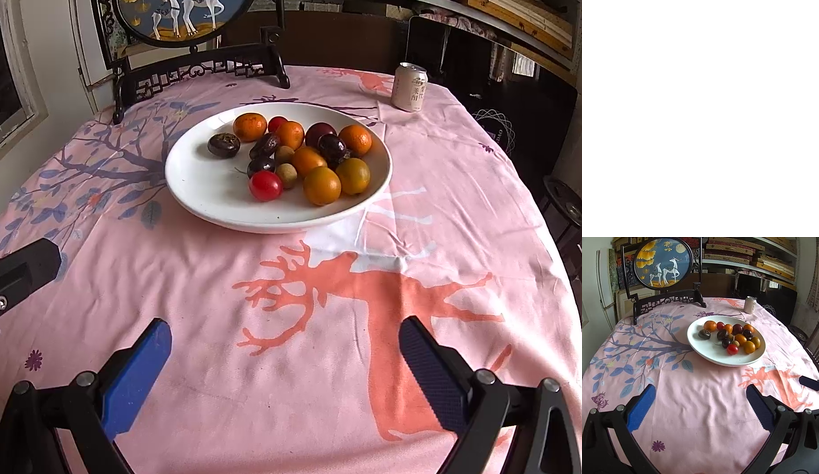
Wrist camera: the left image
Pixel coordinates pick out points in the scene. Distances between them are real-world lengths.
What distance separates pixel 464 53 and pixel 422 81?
251.0 centimetres

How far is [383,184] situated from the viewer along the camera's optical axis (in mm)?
253

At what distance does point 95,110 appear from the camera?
1146mm

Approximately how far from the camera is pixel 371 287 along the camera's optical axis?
219 mm

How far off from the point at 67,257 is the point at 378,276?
33.1cm

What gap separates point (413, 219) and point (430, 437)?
20.8 cm

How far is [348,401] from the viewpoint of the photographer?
0.161 metres

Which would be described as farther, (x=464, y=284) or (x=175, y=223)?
(x=175, y=223)

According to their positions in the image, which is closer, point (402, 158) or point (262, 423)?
point (262, 423)

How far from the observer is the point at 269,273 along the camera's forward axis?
0.757 feet

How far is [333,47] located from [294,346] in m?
1.219

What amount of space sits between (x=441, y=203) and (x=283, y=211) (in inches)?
7.21

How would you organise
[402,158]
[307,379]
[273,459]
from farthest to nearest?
[402,158] → [307,379] → [273,459]

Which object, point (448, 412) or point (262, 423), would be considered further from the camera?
point (262, 423)

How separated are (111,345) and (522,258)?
420 millimetres

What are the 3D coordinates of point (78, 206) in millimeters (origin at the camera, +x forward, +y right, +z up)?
(293, -291, 43)

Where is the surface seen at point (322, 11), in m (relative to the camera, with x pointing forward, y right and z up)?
(0.886, 0.140, 0.975)

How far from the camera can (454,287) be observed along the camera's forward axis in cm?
20.6

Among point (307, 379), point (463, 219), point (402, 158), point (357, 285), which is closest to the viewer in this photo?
point (307, 379)

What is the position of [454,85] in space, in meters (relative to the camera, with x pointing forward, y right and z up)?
(2.045, 1.610, 1.486)

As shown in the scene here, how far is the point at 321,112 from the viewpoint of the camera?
14.66 inches

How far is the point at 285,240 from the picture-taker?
25.1 centimetres

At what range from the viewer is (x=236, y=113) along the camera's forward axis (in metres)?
0.370
